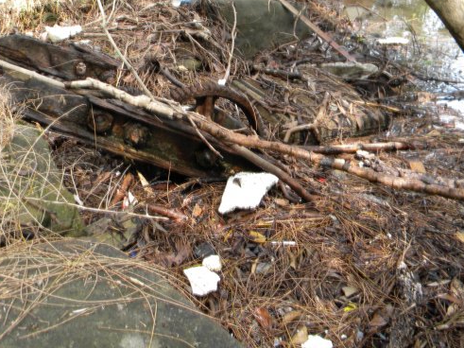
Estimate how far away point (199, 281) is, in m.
2.797
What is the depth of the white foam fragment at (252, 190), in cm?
327.3
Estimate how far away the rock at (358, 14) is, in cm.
744.7
